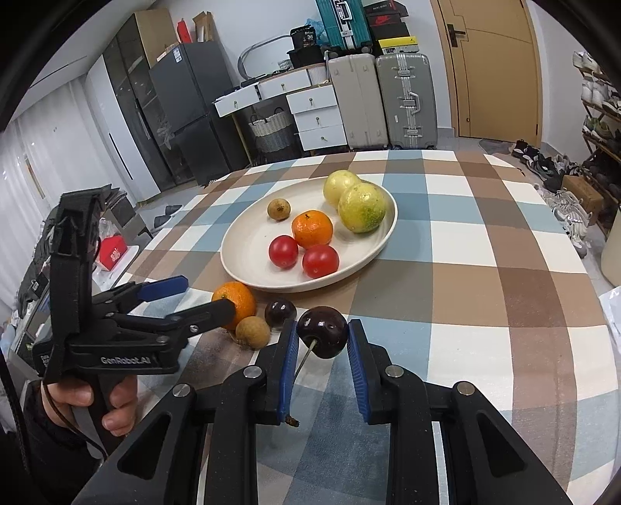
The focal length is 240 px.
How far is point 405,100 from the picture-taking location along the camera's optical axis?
1464 millimetres

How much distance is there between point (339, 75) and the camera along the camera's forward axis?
145.8 centimetres

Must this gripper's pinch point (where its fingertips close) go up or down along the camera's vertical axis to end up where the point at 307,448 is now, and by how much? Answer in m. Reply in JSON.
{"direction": "down", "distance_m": 0.088}

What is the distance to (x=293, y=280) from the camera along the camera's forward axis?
9.70 inches

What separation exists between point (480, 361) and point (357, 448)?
0.11 metres

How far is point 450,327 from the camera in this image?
0.552 feet

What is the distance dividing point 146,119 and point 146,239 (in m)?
1.59

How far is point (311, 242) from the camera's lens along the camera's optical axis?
251 millimetres

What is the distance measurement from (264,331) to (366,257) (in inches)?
4.24

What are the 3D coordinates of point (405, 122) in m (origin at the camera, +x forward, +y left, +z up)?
(1.606, -0.688, 1.193)

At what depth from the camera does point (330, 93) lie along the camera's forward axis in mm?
1576

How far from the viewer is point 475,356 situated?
0.14 m

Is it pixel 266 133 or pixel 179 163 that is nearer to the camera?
pixel 266 133

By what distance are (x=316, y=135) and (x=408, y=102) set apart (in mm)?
859

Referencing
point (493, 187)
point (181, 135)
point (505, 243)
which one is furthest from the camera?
point (181, 135)

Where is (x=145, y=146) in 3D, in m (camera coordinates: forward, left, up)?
(2.080, 2.219, 1.533)

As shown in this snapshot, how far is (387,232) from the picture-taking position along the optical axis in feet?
0.79

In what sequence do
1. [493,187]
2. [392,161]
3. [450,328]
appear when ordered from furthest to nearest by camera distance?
[392,161] > [493,187] > [450,328]

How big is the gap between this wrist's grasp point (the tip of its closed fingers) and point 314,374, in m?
0.06

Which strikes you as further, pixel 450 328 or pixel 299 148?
pixel 299 148

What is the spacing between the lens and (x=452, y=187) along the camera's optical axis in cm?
31.0

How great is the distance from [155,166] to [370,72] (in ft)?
8.97

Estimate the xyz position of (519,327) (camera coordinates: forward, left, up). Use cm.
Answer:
(14.5, -16.7, -5.0)

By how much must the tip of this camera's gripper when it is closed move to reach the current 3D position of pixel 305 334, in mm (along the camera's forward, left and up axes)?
(-6, 10, 1)

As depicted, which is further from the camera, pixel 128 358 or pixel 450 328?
pixel 450 328

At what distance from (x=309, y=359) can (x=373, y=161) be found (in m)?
0.39

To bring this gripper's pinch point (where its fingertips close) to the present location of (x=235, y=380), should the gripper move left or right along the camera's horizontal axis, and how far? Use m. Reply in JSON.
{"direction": "left", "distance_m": 0.030}
